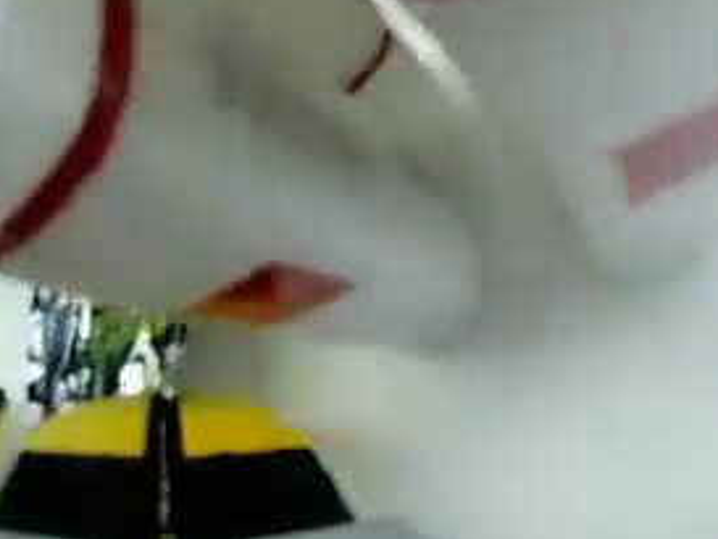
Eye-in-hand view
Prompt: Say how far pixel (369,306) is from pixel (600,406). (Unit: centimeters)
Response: 4.7

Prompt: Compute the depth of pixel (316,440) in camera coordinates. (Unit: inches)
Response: 4.3

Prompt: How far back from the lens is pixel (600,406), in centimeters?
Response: 8.3

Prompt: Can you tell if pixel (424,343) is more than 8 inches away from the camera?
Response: no

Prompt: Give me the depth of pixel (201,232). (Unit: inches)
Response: 1.7

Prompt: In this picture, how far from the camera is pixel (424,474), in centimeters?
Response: 9.6

